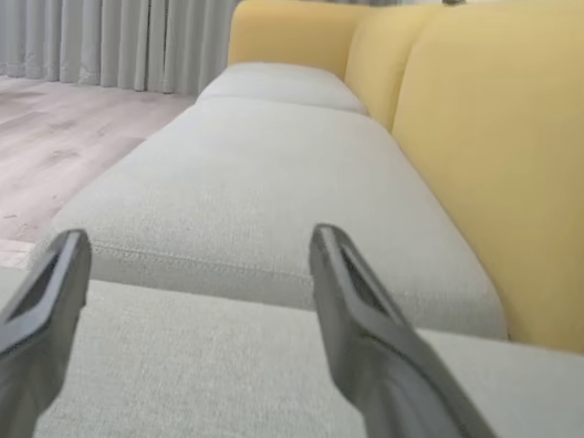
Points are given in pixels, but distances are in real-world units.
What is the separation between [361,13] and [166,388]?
2604 mm

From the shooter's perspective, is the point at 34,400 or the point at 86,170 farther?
the point at 86,170

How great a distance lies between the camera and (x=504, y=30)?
951mm

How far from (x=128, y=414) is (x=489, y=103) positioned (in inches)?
31.06

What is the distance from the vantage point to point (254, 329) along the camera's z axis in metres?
0.417

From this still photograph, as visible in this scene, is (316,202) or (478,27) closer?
(316,202)

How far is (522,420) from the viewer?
1.211 ft

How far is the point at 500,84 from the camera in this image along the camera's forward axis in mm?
887

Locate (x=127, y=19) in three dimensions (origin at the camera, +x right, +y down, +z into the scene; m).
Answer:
(-1.072, -1.317, 3.428)

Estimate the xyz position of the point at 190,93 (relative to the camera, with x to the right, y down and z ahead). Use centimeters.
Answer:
(-67.9, -84.6, 360.0)

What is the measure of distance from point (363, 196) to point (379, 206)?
3.3 centimetres

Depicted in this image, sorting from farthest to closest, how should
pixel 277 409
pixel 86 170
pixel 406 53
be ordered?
pixel 86 170
pixel 406 53
pixel 277 409

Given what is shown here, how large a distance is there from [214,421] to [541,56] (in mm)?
692

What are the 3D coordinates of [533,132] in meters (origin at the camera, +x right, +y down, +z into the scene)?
(0.303, -0.112, 0.755)

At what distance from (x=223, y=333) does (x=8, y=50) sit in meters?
3.798

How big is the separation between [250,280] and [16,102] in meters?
2.697

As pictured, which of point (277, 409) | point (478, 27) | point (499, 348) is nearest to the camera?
point (277, 409)

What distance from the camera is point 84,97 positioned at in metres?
3.056

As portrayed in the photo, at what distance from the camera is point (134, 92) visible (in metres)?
3.471

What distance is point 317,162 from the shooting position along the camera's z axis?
3.136 ft

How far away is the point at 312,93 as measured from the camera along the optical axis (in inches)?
73.84

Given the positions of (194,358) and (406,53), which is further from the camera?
(406,53)

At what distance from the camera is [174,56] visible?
3.517 m
